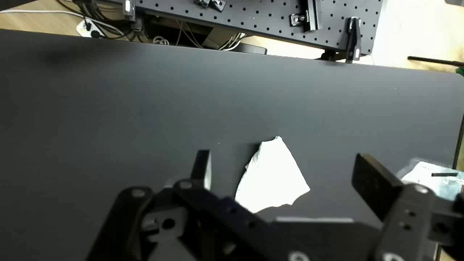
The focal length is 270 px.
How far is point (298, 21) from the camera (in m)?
0.611
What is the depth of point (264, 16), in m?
0.597
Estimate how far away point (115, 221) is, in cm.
9.1
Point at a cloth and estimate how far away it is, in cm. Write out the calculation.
Pixel: (273, 185)
Endpoints: (235, 195), (295, 163)
Apparent span = sqrt((295 - 235)^2 + (195 - 163)^2) = 68 px
Real span: about 17.3 cm
Distance = focal length * real span / apparent span = 270 * 17.3 / 68 = 68.7 cm
